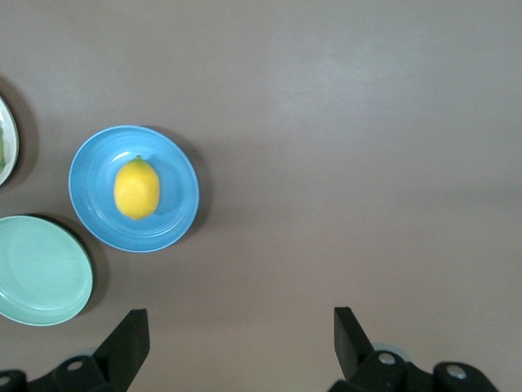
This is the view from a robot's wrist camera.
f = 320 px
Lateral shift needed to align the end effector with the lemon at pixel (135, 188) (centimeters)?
16.4 cm left.

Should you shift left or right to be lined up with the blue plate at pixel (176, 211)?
Left.

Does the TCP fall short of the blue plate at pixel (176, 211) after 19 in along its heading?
No.

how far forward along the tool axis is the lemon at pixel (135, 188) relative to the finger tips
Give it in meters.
0.284 m.

